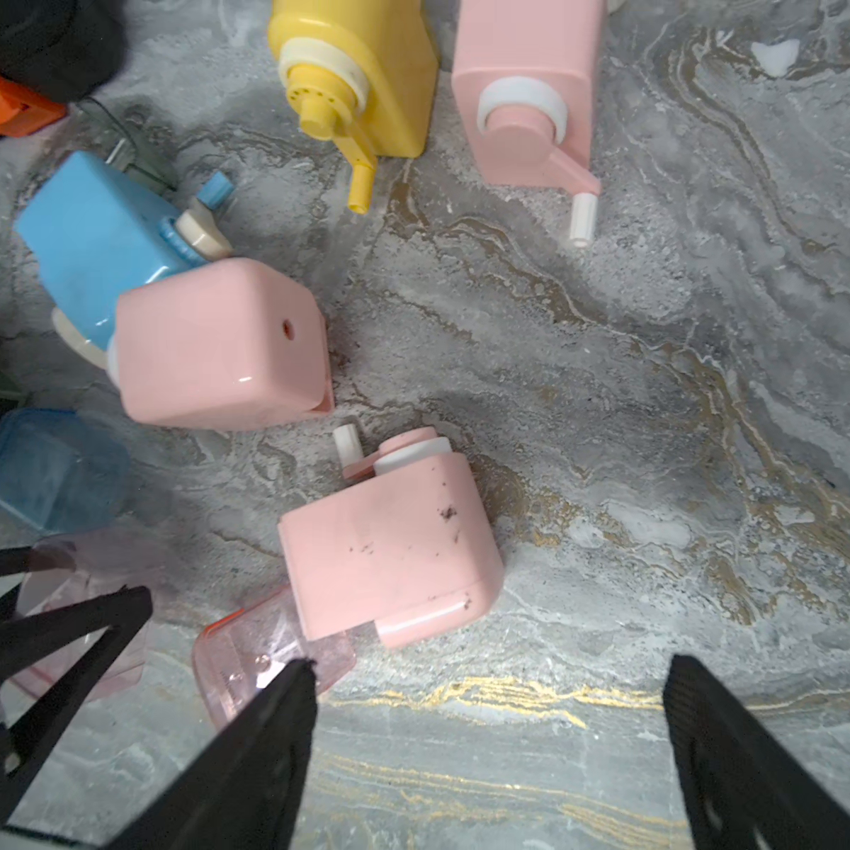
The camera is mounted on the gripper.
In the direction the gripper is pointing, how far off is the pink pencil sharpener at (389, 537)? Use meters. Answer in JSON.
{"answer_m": 0.084}

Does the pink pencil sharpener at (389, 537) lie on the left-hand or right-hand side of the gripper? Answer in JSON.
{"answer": "left"}

